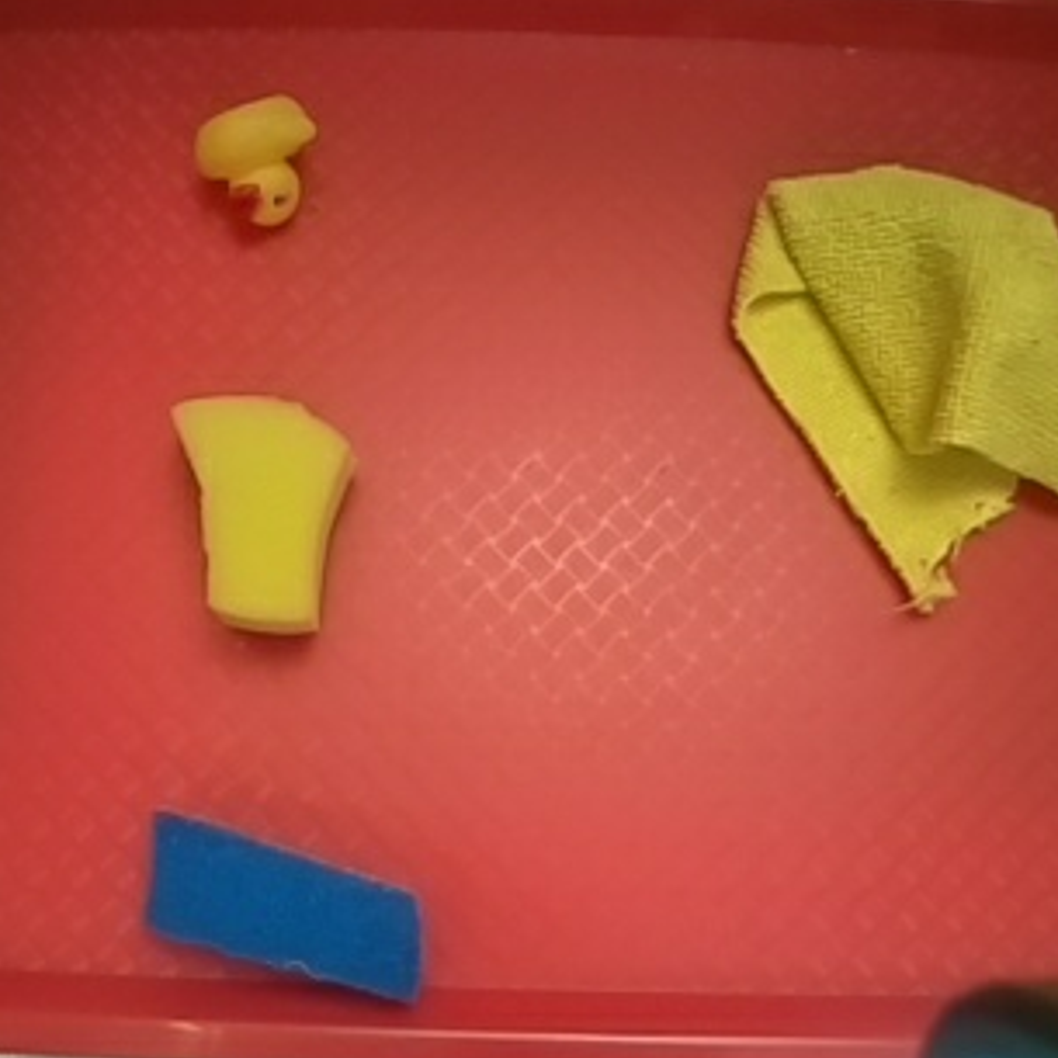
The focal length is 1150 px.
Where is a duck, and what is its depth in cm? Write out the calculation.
Pixel: (254, 154)
Edge pixels: (229, 192), (302, 109)
Span in the image = sqrt((302 - 229)^2 + (192 - 109)^2) = 111 px
Real span: about 2.9 cm
Distance = focal length * real span / span in the image = 1150 * 2.9 / 111 = 30.0 cm
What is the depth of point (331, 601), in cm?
30.3
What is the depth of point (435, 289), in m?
0.314
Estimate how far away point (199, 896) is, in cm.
27.9
